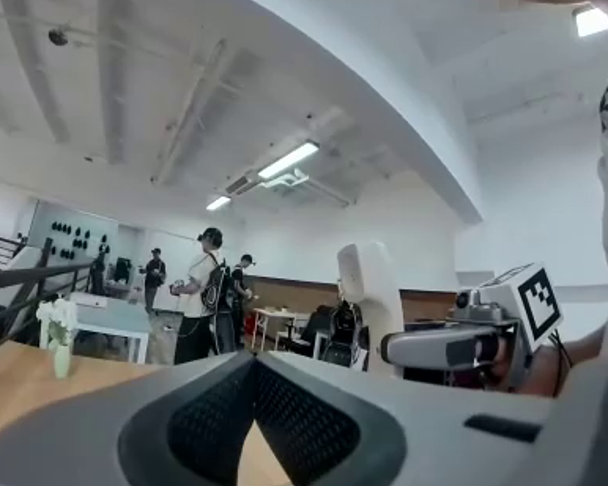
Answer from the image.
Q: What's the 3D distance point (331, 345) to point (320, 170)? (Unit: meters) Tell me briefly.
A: The estimated distance from point (320, 170) to point (331, 345) is 2.64 m.
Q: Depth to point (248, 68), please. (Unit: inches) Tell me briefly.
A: Point (248, 68) sits 89 in from the camera.
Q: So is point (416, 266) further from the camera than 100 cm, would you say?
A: yep
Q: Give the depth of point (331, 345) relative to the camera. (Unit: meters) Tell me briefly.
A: The z-distance from the camera to point (331, 345) is 2.42 m.
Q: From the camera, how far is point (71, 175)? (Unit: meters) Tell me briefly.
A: The depth of point (71, 175) is 4.01 m.
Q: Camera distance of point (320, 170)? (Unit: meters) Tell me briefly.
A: Point (320, 170) sits 3.82 m from the camera.
